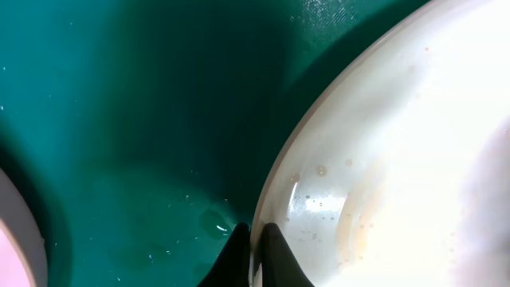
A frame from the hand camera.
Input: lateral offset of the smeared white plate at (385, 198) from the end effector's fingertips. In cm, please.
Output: 4.9 centimetres right, more or less.
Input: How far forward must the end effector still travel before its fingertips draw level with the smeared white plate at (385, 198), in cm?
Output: The smeared white plate at (385, 198): 0.6 centimetres.
